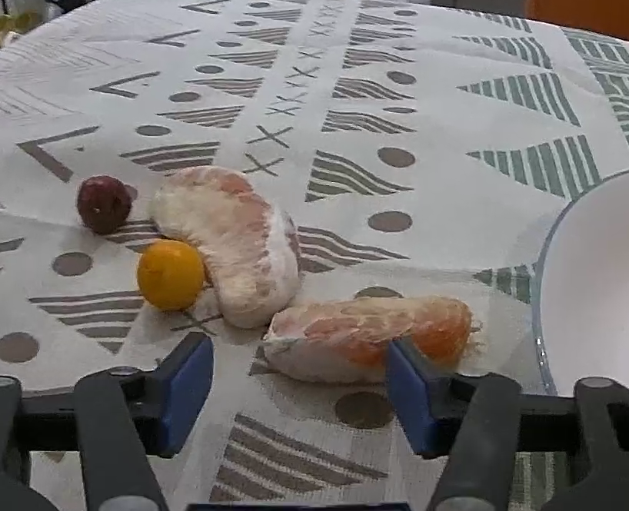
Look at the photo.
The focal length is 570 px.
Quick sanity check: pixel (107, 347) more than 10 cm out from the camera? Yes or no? yes
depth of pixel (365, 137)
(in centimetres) It's roughly 28.6 cm from the lens.
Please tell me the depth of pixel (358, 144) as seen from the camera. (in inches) Around 11.1 in.
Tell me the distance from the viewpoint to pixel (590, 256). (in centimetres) I'd estimate 18.4 cm.
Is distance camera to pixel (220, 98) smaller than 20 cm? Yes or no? no
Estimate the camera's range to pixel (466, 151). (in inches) Close to 11.1 in.
